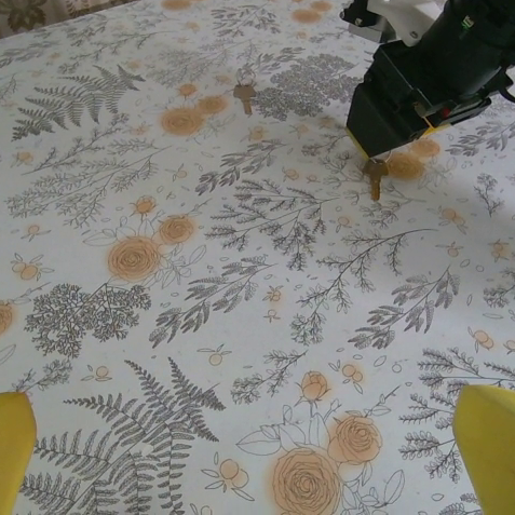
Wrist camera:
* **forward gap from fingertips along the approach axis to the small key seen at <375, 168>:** 31.8 centimetres
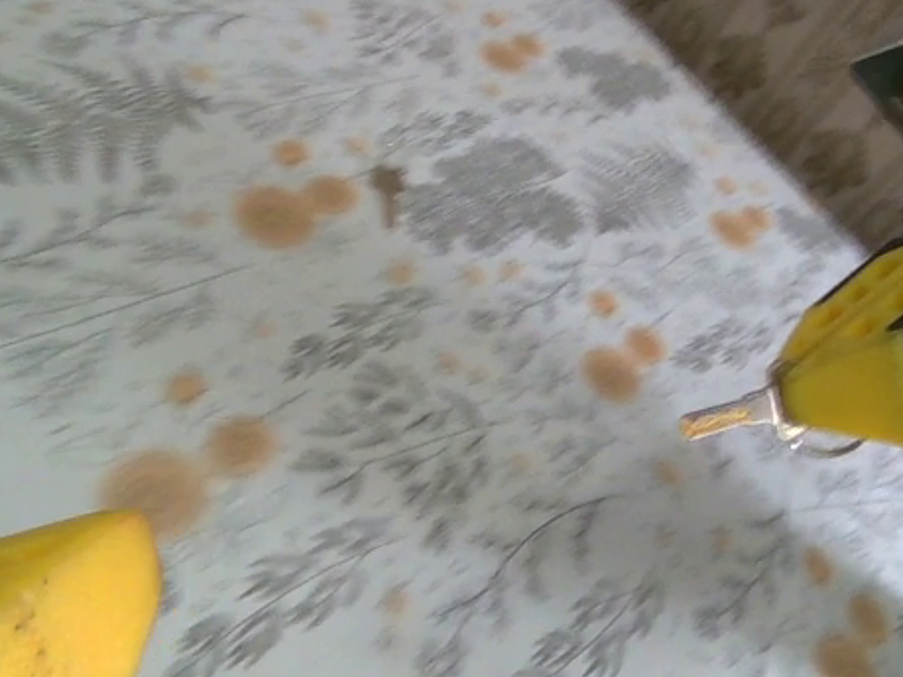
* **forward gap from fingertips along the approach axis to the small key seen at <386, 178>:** 40.0 centimetres
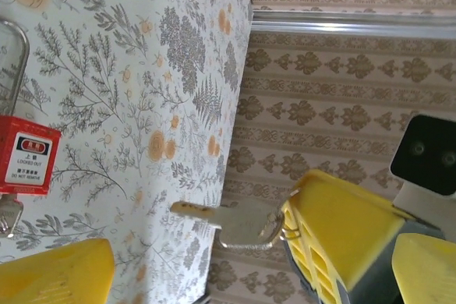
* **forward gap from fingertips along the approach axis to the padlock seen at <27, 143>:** 9.6 centimetres
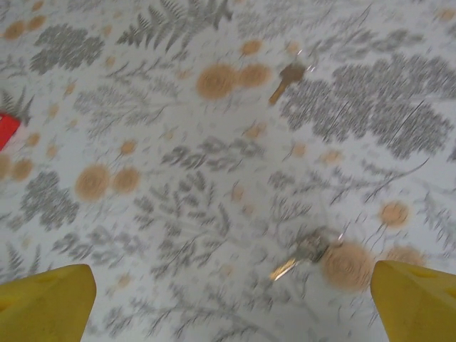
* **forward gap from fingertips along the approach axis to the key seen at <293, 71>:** 23.1 centimetres
